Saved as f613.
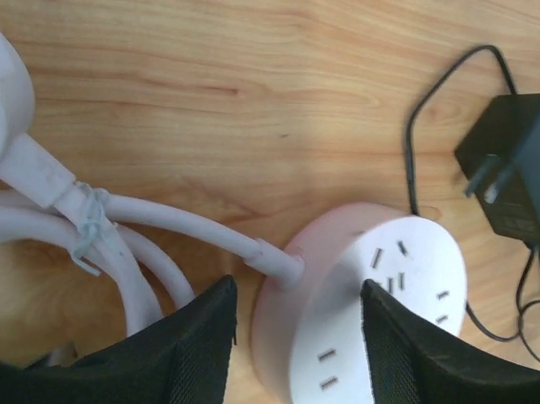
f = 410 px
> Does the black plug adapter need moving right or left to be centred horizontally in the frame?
Left.
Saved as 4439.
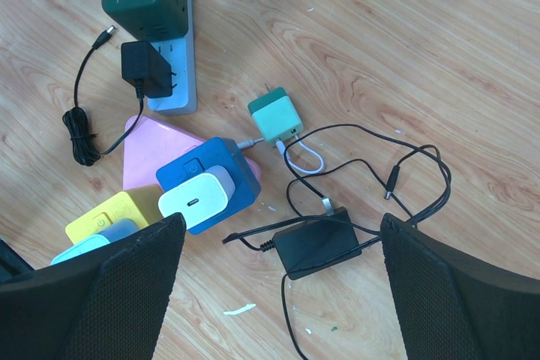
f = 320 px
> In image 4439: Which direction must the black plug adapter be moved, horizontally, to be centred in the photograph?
Right.
